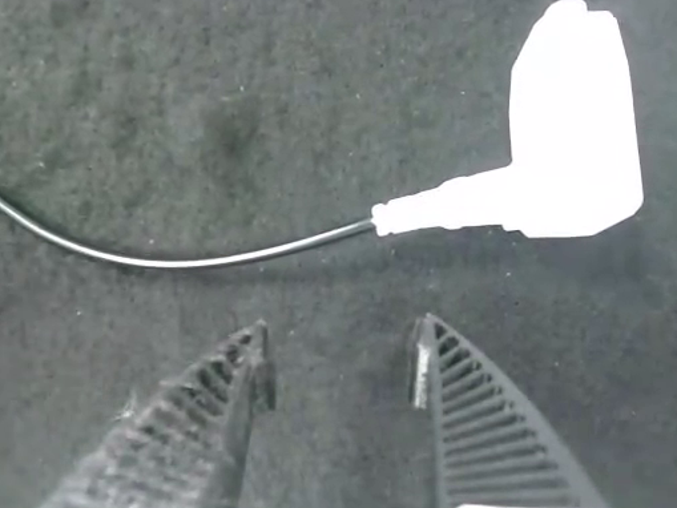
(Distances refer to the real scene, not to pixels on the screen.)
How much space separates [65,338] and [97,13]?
90 mm

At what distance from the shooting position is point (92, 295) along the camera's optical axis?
15.9cm

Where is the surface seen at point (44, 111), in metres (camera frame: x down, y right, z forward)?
(-0.039, -0.081, 0.166)

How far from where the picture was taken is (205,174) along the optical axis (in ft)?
0.534

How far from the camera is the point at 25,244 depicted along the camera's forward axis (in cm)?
16.2

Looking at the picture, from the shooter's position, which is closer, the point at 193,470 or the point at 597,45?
the point at 193,470

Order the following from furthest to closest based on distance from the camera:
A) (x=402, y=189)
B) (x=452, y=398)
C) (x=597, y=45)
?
(x=402, y=189)
(x=597, y=45)
(x=452, y=398)

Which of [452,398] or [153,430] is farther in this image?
[452,398]

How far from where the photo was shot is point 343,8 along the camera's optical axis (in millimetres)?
168

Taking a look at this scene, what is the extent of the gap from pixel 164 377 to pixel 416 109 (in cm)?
9.7

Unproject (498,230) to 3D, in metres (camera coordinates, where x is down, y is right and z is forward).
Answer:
(-0.006, 0.042, 0.159)

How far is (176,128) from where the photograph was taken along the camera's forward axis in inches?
6.49

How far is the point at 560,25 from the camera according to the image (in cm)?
14.3

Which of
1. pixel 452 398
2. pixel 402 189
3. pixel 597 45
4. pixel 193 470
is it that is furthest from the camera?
pixel 402 189

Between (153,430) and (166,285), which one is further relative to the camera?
(166,285)

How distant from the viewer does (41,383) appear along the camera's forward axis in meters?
0.157

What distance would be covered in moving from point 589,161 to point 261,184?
0.265ft

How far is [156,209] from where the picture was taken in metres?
0.162

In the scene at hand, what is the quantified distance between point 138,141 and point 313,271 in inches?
2.35

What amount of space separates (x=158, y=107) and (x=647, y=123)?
13.1 cm

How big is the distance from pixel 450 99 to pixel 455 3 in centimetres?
2.7

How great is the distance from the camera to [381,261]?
0.519 feet

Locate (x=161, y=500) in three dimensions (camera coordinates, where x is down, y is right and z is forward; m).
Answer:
(0.032, -0.023, 0.078)
